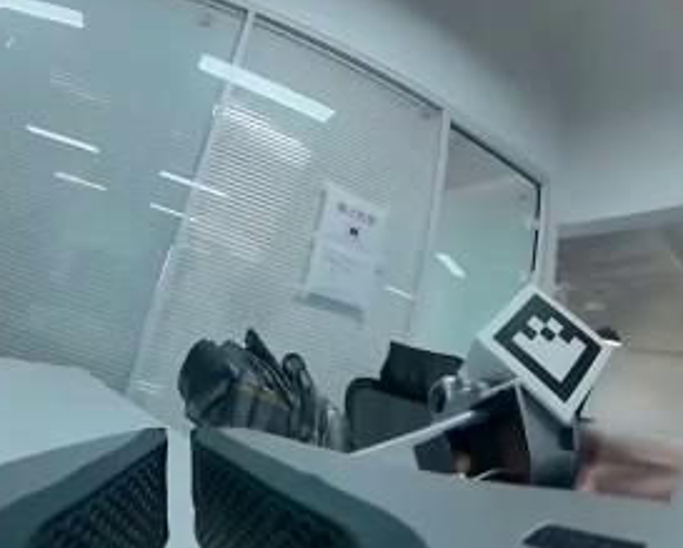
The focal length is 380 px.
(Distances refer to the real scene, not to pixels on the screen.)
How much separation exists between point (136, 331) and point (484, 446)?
1232mm

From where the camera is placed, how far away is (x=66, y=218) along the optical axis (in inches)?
40.60

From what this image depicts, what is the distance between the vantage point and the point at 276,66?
150.0 centimetres

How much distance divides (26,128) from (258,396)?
1.395 metres

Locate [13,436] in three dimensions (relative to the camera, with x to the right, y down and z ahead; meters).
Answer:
(-0.509, 0.295, 0.440)

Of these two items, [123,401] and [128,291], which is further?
[128,291]

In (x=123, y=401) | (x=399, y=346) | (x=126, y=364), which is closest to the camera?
(x=123, y=401)

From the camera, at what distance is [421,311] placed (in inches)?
73.57

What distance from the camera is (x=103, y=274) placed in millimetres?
1104

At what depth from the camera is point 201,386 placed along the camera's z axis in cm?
19.8

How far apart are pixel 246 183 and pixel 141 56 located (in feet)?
2.190

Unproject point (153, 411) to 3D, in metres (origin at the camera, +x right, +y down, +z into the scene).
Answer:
(-0.623, 0.507, 1.187)

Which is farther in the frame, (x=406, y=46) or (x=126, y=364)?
(x=406, y=46)

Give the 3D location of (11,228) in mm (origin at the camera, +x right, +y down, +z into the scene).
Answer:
(-1073, -146, 921)

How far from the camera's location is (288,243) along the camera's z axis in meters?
1.489

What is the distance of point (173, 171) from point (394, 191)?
0.986 m

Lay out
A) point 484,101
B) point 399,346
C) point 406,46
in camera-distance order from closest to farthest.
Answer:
point 399,346 < point 406,46 < point 484,101

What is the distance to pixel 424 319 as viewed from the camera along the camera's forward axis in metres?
1.879

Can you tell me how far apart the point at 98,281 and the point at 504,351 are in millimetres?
1250

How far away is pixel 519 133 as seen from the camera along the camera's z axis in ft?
7.842

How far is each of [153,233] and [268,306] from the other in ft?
1.688

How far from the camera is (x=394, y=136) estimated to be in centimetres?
180.8

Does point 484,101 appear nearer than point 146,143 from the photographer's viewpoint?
No
